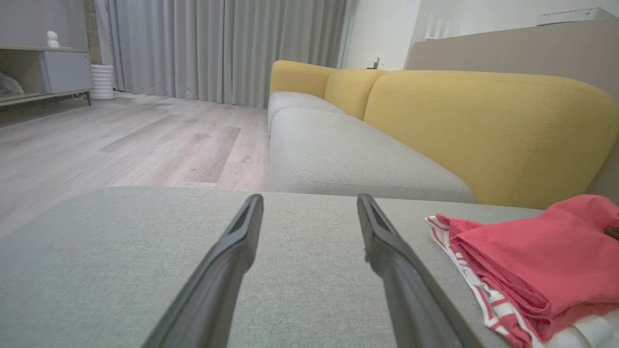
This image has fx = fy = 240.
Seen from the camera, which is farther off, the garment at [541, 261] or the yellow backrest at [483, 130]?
The yellow backrest.
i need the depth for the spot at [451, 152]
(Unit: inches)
32.4 inches.
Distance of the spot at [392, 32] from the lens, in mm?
1883 millimetres.
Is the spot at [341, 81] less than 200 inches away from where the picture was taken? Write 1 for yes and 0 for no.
1
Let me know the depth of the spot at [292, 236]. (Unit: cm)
28.2 centimetres.
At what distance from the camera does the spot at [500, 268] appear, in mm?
229 millimetres.
